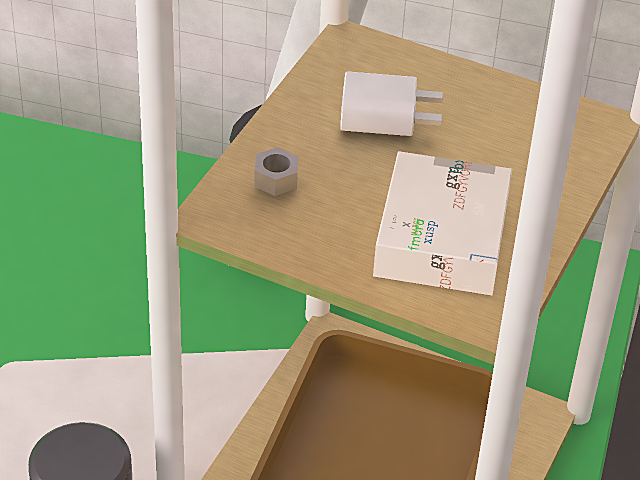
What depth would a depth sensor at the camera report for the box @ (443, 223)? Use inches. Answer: 38.2 in, roughly.
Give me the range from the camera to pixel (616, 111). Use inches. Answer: Somewhere near 42.9 in.
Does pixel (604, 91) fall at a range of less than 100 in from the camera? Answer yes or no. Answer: yes
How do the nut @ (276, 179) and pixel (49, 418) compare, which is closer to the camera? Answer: The nut @ (276, 179) is in front.
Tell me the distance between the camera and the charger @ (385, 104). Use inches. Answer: That's 41.2 in.
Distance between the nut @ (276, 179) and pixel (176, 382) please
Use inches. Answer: 6.3 in
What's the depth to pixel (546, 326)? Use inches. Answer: Close to 53.6 in.
